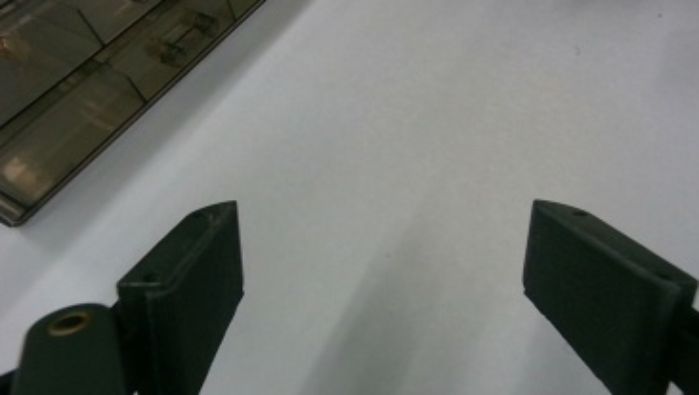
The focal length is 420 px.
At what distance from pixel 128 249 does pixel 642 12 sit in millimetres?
290

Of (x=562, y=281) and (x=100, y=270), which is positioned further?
(x=100, y=270)

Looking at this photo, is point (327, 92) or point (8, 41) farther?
point (327, 92)

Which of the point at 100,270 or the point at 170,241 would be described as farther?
the point at 100,270

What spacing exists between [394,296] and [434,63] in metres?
0.128

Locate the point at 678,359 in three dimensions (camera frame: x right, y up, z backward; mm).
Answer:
(53, -26, -66)

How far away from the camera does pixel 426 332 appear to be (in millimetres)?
150

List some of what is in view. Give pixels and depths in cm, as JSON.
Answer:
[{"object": "box", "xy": [52, 92], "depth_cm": 17.6}]

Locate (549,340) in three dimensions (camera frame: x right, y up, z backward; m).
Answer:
(0.070, -0.050, -0.145)

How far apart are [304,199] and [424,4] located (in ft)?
0.481

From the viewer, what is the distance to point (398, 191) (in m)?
0.181

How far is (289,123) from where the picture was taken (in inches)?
8.11

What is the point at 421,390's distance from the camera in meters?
0.140

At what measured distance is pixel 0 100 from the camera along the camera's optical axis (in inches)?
6.34

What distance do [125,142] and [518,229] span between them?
0.623 feet

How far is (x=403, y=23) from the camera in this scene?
0.782 feet

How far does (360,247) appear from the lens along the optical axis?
0.169m

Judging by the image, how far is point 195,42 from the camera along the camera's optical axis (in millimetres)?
226
